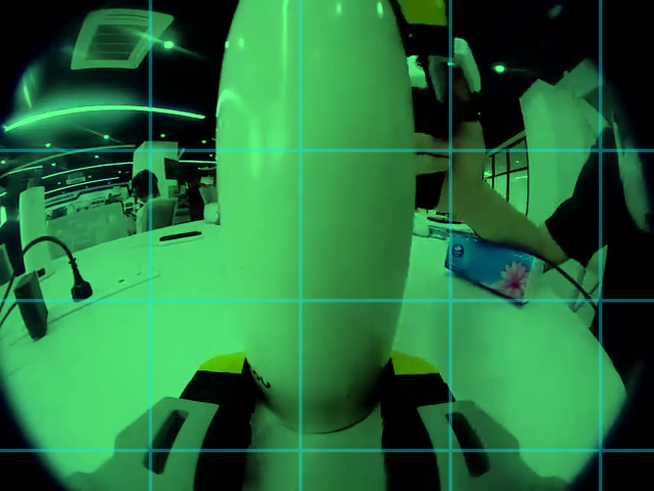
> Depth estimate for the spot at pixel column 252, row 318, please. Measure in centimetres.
Approx. 6.1 cm.
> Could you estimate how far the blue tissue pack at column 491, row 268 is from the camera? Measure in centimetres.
Approx. 20.1 cm.
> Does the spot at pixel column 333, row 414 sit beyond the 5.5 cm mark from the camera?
Yes.
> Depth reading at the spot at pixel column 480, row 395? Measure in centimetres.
Approx. 7.9 cm.
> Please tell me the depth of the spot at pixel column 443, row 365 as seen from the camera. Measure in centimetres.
Approx. 11.0 cm.
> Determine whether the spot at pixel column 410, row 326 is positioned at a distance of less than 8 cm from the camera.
No.
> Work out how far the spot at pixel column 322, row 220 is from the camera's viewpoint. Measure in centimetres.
Approx. 4.8 cm.
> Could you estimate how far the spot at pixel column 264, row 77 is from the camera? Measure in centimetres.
Approx. 4.0 cm.
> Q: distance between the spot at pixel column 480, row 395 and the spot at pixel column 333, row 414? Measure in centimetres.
Approx. 8.2 cm.
